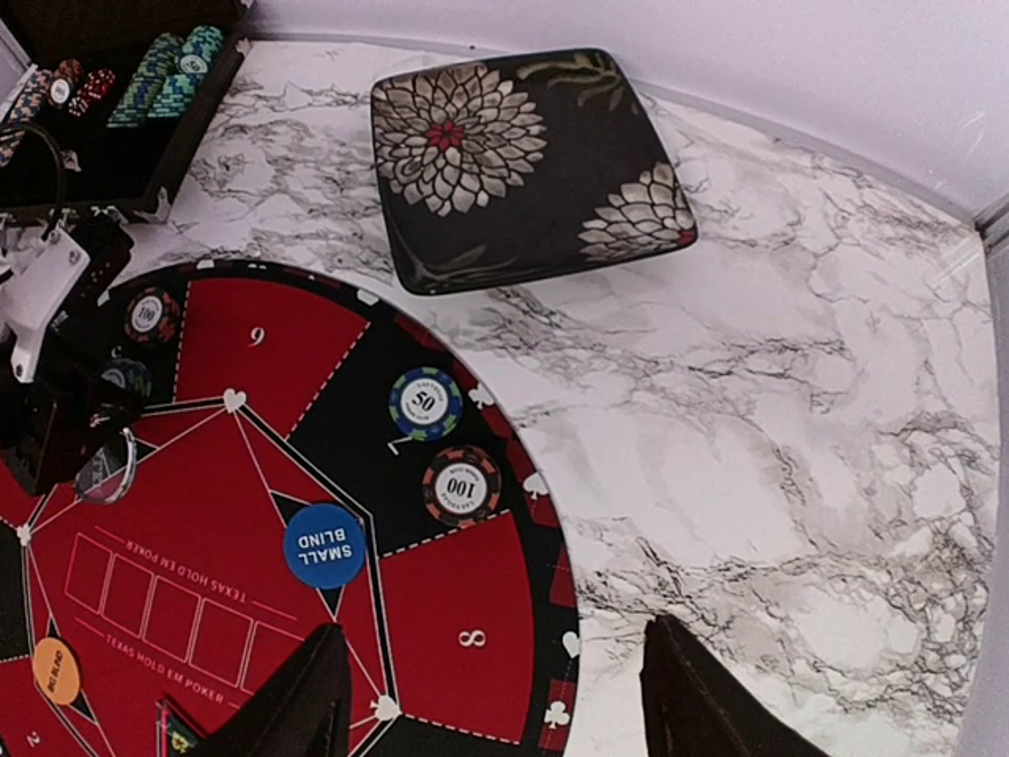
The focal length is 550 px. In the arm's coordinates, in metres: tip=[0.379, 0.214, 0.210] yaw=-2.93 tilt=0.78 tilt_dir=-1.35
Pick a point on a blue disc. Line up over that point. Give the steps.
Blue disc: at (323, 536)
Spot straight below the gripper: (497, 587)
Error right in the image ≈ -0.096 m
Error up in the image ≈ 0.026 m
Image right, in the arm's axes = (cos(yaw), sin(yaw)) = (cos(-2.93), sin(-2.93)) = (-0.978, -0.210)
Image up, in the arm's axes = (-sin(yaw), cos(yaw)) = (0.210, -0.978)
Move = error right × image right + error up × image up = -0.096 × (-0.978, -0.210) + 0.026 × (0.210, -0.978) = (0.099, -0.005) m
New position = tip + move = (0.379, 0.214) + (0.099, -0.005) = (0.478, 0.209) m
Distance to move = √(0.099² + (-0.005)²) = 0.099 m
Lined up to begin with (within 0.02 m)? 0.099 ≥ 0.02, so no
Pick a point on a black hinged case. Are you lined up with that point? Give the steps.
Black hinged case: at (131, 172)
Spot straight below the gripper: (497, 587)
Error right in the image ≈ -0.287 m
Error up in the image ≈ 0.285 m
Image right, in the arm's axes = (cos(yaw), sin(yaw)) = (cos(-2.93), sin(-2.93)) = (-0.978, -0.210)
Image up, in the arm's axes = (-sin(yaw), cos(yaw)) = (0.210, -0.978)
Move = error right × image right + error up × image up = -0.287 × (-0.978, -0.210) + 0.285 × (0.210, -0.978) = (0.341, -0.218) m
New position = tip + move = (0.379, 0.214) + (0.341, -0.218) = (0.720, -0.004) m
Distance to move = √(0.341² + (-0.218)²) = 0.405 m
Lined up (within 0.02 m)? 0.405 ≥ 0.02, so no
